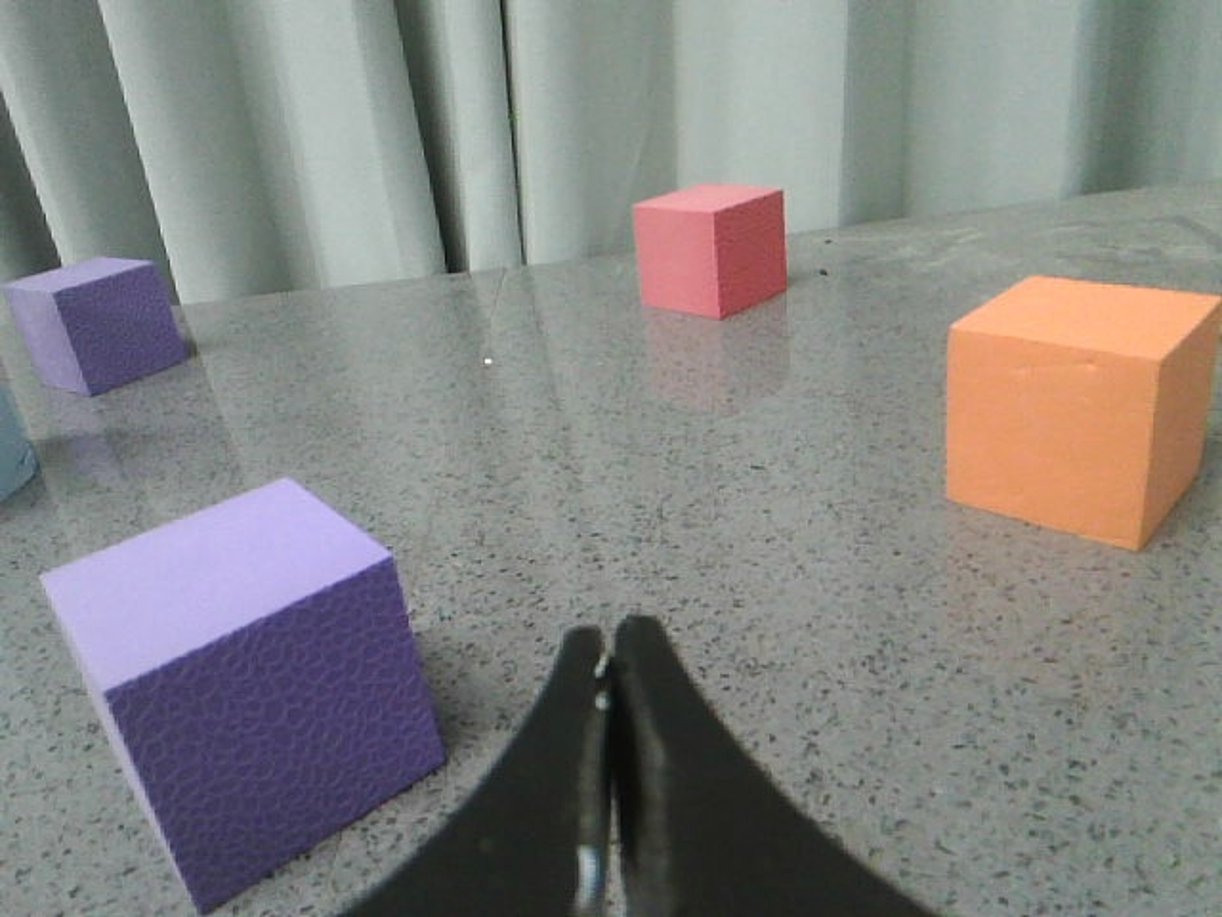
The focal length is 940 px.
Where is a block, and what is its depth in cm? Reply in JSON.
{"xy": [1079, 381], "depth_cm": 26.9}
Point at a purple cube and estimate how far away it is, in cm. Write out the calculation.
Location: (96, 319)
Edge pixels: (77, 264), (116, 384)
Span in pixels = sqrt((116 - 77)^2 + (384 - 264)^2) = 126 px
Real span: about 7.1 cm
Depth = focal length * real span / span in pixels = 940 * 7.1 / 126 = 53.0 cm
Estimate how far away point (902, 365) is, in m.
0.429
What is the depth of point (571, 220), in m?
0.677
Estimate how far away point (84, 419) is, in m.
0.488
